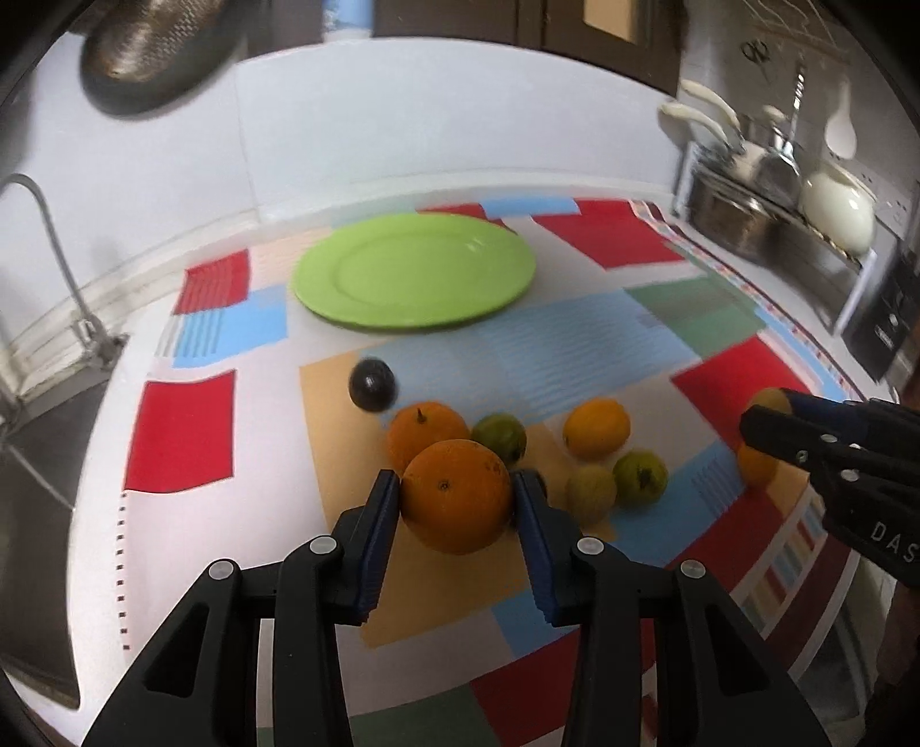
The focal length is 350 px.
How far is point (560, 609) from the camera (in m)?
0.061
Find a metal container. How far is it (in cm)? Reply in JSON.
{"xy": [726, 214], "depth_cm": 41.8}
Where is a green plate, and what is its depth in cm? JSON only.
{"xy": [413, 268], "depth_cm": 30.7}
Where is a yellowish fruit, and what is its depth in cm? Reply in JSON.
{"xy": [592, 486], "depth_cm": 14.6}
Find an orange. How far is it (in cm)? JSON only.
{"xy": [455, 493], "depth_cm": 10.1}
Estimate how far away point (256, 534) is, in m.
0.145
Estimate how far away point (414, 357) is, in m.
0.232
